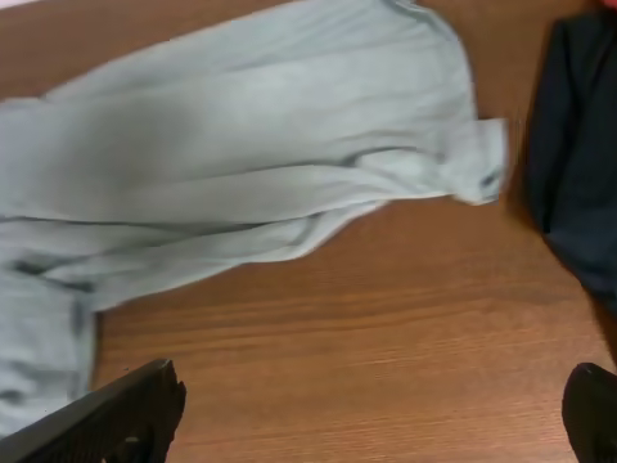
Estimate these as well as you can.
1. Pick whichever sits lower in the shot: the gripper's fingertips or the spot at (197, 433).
In the shot, the spot at (197, 433) appears lower than the gripper's fingertips.
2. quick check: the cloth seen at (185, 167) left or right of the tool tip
Left, as far as I can tell.
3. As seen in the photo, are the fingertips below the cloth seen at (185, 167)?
Yes.
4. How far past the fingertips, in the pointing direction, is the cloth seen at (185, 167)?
About 12.3 in, forward only.
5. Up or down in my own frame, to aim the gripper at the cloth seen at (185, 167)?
It's down in the gripper's frame.
